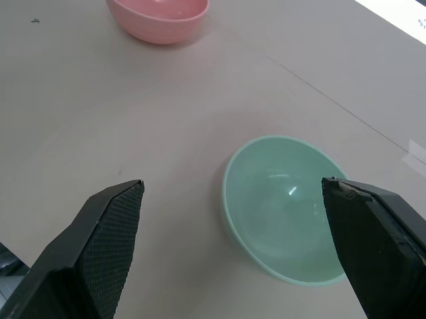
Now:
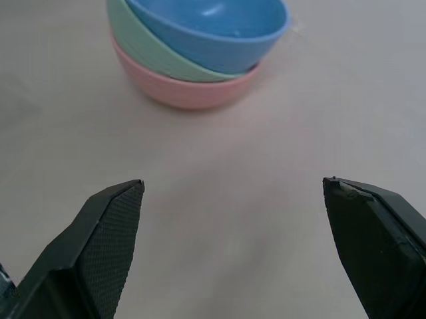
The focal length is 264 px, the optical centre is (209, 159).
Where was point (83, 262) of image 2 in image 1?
on the gripper
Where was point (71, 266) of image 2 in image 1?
on the gripper
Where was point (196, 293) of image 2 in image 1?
hidden
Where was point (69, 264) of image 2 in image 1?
on the gripper
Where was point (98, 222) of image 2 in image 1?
on the gripper
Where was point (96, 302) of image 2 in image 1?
on the gripper
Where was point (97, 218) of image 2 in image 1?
on the gripper
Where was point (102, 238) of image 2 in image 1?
on the gripper
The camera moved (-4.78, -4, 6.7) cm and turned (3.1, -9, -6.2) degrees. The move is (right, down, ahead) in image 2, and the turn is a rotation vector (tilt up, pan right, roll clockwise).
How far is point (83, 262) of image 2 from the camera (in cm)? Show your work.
In image 1: it moves with the camera, so can't triangulate
Estimated depth: about 5.8 cm
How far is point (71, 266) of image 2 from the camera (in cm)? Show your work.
In image 1: it moves with the camera, so can't triangulate
Estimated depth: about 5.5 cm
